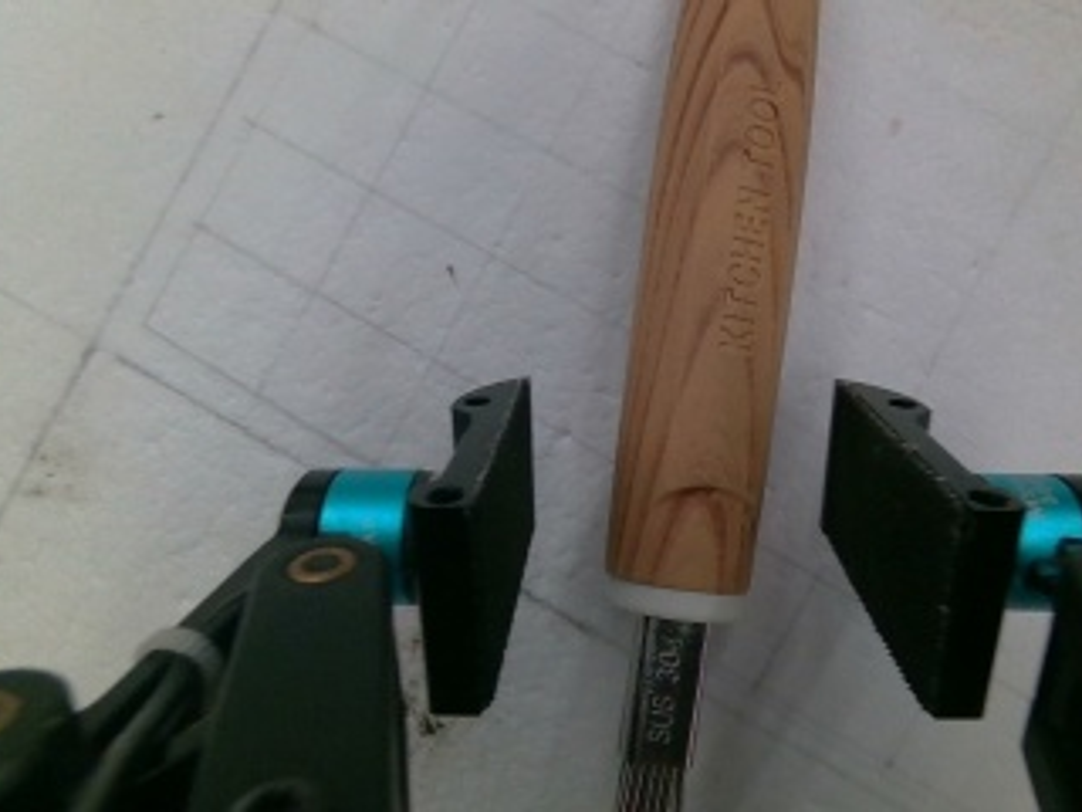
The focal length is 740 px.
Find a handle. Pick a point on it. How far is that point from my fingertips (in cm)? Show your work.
Where the fingertips would meet: at (674, 454), depth: about 11.4 cm
Handle: at (725, 211), depth: about 10.0 cm
Ahead = object depth - fingertip depth = 10.0 - 11.4 = -1.4 cm
Right of the fingertips: about 0.6 cm
Down from the fingertips: about -3.4 cm
Distance = sqrt(ahead^2 + right^2 + down^2) = sqrt((-1.4)^2 + 0.6^2 + (-3.4)^2) = 3.7 cm
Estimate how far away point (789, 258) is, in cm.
10.4
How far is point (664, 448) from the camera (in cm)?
9.7
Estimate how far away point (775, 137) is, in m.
0.10
